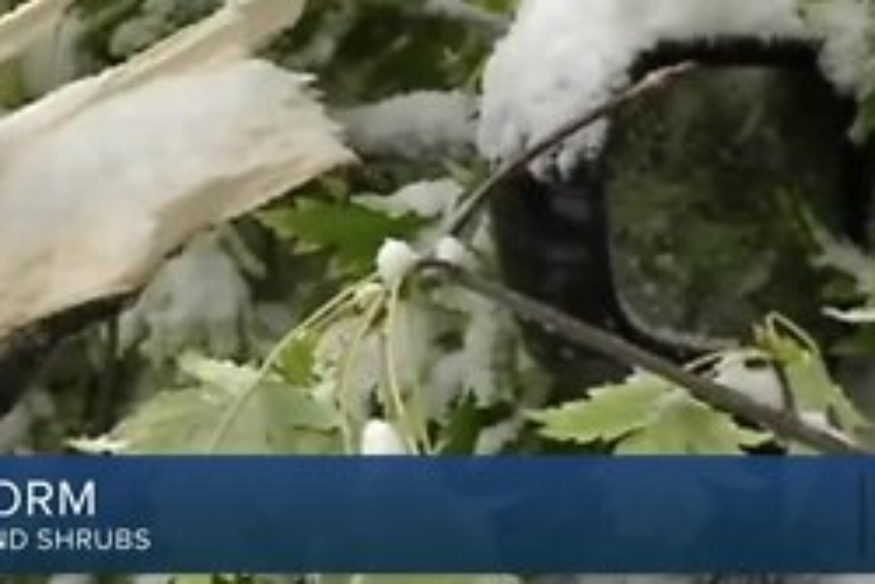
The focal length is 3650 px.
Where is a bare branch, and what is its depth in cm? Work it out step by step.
Position in the image: (554, 141)
Opposite edges: (446, 222), (691, 64)
Size in the image = √((691 - 446)² + (222 - 64)²) = 292 px
Real size ≈ 17.1 cm
Depth = focal length · real size / size in the image = 3650 · 17.1 / 292 = 213.8 cm
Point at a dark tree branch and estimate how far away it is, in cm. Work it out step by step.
Position in the image: (649, 361)
Opposite edges: (425, 260), (866, 452)
Size in the image = √((866 - 425)² + (452 - 260)²) = 481 px
Real size ≈ 26.5 cm
Depth = focal length · real size / size in the image = 3650 · 26.5 / 481 = 201.1 cm
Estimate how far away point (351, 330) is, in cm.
196.2
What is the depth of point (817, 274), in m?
2.357
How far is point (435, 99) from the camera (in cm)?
241.2
